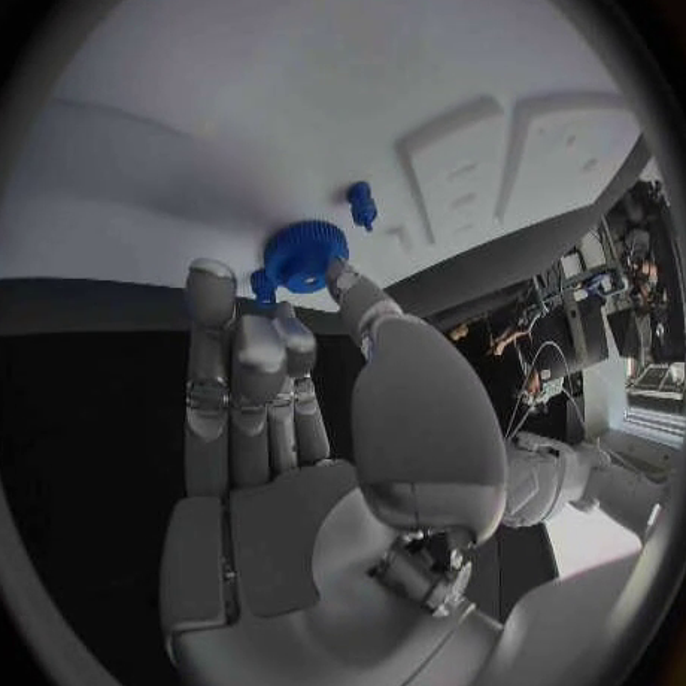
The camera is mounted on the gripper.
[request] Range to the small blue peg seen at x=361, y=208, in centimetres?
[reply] Approx. 9.2cm.
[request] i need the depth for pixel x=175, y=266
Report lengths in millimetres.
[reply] Approx. 98mm.
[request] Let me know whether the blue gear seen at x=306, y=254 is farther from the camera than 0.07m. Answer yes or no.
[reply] Yes.
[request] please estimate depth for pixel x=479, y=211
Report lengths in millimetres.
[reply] Approx. 124mm.
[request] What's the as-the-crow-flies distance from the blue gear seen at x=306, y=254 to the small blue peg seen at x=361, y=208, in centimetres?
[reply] Approx. 4.1cm.
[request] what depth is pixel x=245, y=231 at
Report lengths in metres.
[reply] Approx. 0.099m.
